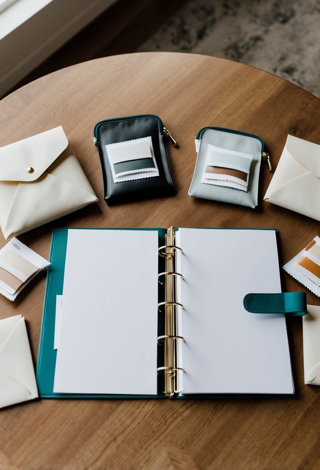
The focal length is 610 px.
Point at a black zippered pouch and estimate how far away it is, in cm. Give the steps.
Pixel: (134, 158)
Opposite edges: (125, 117), (142, 198)
Size in the image = sqrt((142 - 125)**2 + (198 - 117)**2) = 83 px
Real size ~ 11.1 cm
Distance from the camera = focal length * real size / size in the image = 610 * 11.1 / 83 = 81.6 cm
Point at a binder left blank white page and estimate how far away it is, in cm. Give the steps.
Pixel: (108, 313)
Opposite edges: (104, 392), (114, 230)
Size in the image = sqrt((114 - 104)**2 + (392 - 230)**2) = 162 px
Real size ~ 20.2 cm
Distance from the camera = focal length * real size / size in the image = 610 * 20.2 / 162 = 76.1 cm
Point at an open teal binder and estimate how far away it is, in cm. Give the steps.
Pixel: (164, 323)
Opposite edges: (46, 297), (290, 370)
Size in the image = sqrt((290 - 46)**2 + (370 - 297)**2) = 255 px
Real size ~ 31.8 cm
Distance from the camera = focal length * real size / size in the image = 610 * 31.8 / 255 = 76.1 cm
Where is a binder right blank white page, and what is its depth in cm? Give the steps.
Pixel: (224, 314)
Opposite edges: (219, 230), (242, 392)
Size in the image = sqrt((242 - 219)**2 + (392 - 230)**2) = 164 px
Real size ~ 20.3 cm
Distance from the camera = focal length * real size / size in the image = 610 * 20.3 / 164 = 75.5 cm
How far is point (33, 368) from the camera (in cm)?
73.9
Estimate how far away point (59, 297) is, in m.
0.77
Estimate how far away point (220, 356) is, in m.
0.74
